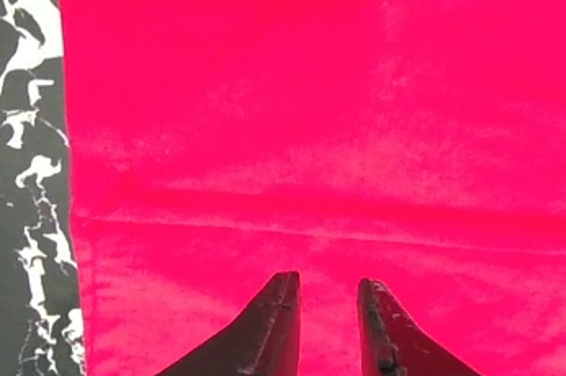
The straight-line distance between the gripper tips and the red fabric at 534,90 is 12 cm.
